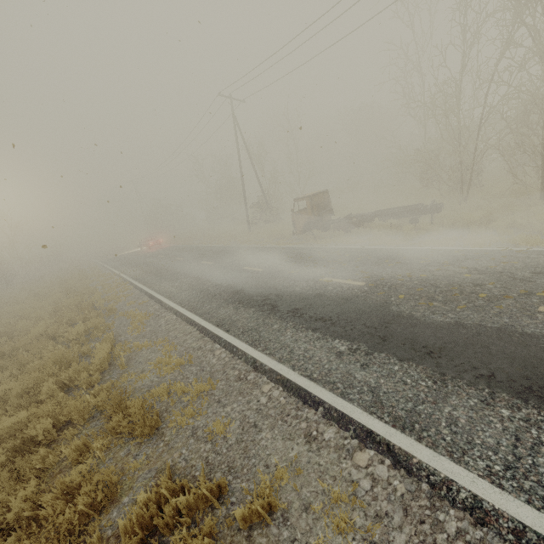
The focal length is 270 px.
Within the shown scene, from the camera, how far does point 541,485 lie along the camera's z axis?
2502 mm

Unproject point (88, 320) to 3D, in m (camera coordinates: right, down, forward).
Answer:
(-7.78, 2.07, 11.55)

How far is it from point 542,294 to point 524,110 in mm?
10685

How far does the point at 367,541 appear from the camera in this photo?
2570mm

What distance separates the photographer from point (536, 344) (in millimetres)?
3973

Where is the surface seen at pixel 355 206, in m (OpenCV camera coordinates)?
(7.37, -5.73, 23.95)

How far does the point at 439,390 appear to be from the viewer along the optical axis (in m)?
3.71

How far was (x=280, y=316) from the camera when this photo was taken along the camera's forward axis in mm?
7020

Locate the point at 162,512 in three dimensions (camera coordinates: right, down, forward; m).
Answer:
(-1.32, 2.92, 3.29)

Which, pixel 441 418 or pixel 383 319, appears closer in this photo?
pixel 441 418

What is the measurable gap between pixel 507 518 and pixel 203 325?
6.84 metres

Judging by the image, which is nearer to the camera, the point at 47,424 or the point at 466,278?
the point at 47,424

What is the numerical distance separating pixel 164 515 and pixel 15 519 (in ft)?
8.57

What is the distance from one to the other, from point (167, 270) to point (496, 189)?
19721 millimetres

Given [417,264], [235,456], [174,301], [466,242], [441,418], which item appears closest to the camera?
[441,418]

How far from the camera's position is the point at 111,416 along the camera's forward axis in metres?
5.25

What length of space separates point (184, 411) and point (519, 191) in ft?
56.0

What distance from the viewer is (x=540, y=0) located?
1006cm

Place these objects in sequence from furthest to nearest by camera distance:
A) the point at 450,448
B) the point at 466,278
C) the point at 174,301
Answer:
the point at 174,301, the point at 466,278, the point at 450,448

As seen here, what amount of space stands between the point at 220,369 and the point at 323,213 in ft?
42.8

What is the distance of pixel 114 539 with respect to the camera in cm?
315

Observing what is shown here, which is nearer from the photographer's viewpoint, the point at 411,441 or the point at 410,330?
the point at 411,441
